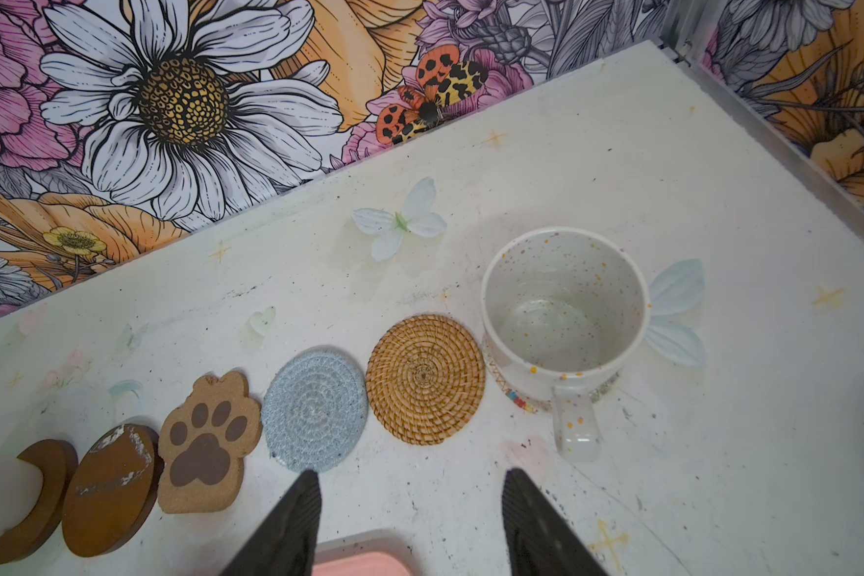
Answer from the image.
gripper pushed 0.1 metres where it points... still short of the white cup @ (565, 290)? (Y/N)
Y
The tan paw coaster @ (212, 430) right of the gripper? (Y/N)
N
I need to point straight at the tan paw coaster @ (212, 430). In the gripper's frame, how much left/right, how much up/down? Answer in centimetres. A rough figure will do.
left 20 centimetres, then down 17 centimetres
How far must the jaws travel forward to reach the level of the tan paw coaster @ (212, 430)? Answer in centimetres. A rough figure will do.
17 centimetres
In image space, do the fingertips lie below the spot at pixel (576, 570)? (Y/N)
N
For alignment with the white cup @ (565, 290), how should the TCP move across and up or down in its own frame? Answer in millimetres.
right 119 millimetres, then down 25 millimetres
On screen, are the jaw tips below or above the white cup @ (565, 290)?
below
